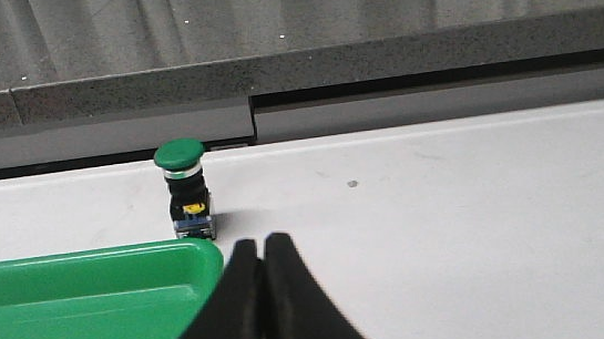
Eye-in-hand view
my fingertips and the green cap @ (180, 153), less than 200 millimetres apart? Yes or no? No
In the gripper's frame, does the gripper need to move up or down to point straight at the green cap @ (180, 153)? Down
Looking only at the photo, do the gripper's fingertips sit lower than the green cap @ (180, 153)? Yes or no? Yes
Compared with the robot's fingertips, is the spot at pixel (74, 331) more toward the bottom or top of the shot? Bottom
